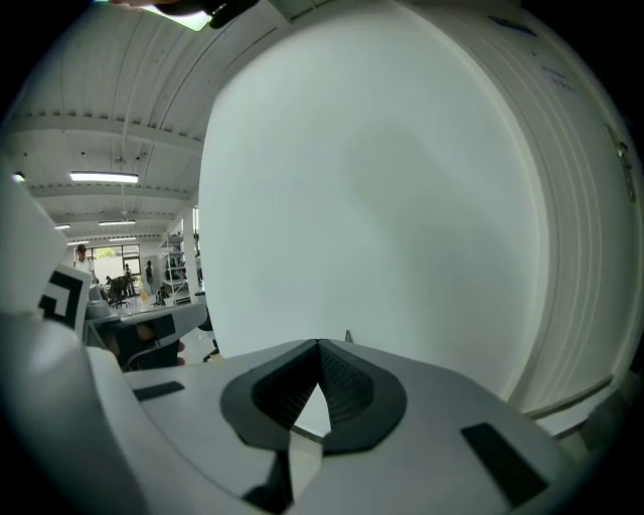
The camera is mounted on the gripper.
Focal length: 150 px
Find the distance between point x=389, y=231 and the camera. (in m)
0.319
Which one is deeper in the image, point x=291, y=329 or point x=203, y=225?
point x=203, y=225
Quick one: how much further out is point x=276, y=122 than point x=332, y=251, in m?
0.064
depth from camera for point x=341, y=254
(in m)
0.373
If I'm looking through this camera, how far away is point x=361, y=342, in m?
0.363
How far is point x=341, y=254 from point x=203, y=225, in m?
0.830
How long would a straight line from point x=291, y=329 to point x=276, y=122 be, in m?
0.756
